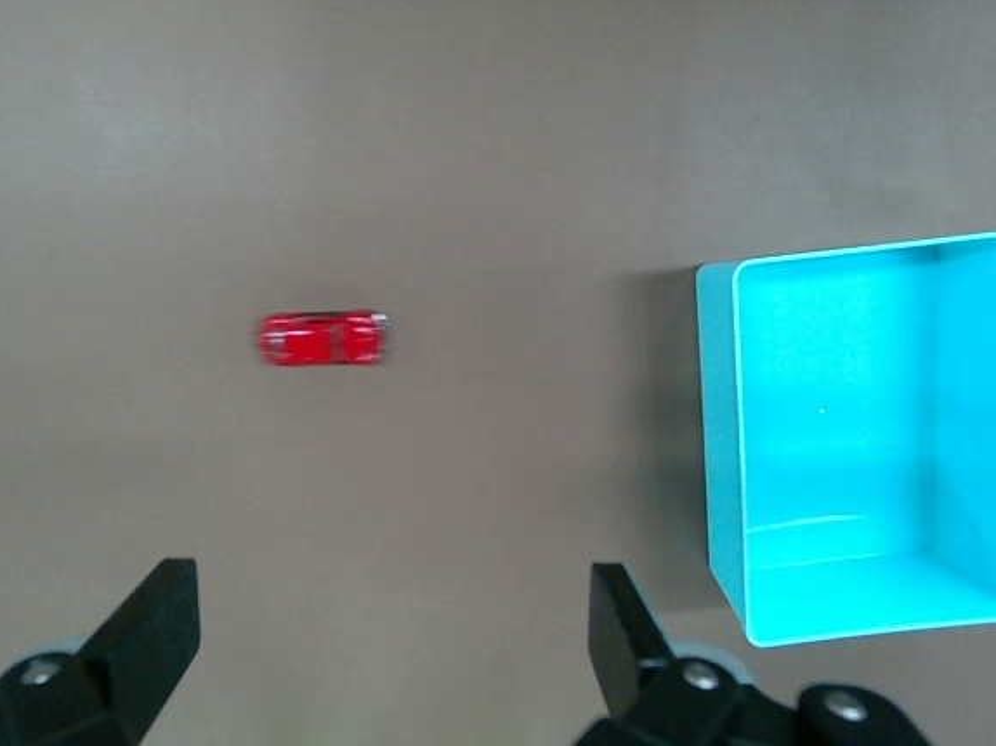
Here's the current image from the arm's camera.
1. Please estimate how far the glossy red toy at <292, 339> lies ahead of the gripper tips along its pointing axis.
42.7 centimetres
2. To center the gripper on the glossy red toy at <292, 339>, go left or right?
Left
